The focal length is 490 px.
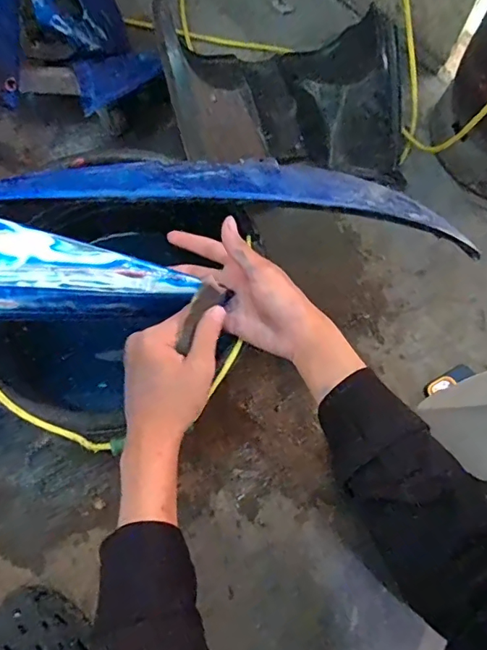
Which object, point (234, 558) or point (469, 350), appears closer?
point (234, 558)

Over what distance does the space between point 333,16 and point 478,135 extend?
1.651 feet

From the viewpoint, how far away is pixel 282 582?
641 mm

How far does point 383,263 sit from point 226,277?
42.3 cm

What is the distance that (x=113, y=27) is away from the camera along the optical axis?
884 millimetres

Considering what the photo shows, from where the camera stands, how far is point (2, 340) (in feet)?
1.582

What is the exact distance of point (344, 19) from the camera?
1080mm

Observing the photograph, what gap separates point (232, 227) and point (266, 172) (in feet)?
0.466

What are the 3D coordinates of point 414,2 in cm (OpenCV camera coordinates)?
(33.2, -62.4, 95.0)

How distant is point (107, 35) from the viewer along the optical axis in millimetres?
860

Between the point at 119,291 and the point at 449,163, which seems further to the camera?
the point at 449,163

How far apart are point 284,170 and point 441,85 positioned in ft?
2.048

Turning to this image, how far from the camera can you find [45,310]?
46.0cm

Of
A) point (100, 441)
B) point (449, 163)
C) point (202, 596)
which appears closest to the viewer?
point (100, 441)

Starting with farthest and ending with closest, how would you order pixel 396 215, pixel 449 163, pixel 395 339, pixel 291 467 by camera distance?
pixel 449 163, pixel 395 339, pixel 291 467, pixel 396 215

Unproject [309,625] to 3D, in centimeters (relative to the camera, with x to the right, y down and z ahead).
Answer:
(8.5, 38.9, 62.1)

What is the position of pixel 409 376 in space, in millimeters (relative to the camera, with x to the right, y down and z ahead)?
(254, 79, 739)

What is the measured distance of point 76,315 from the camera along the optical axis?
465 mm

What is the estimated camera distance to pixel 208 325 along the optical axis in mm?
431

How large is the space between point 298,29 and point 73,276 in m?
0.926

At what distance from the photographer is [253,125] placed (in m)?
0.811

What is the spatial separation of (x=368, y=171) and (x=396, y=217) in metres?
0.366
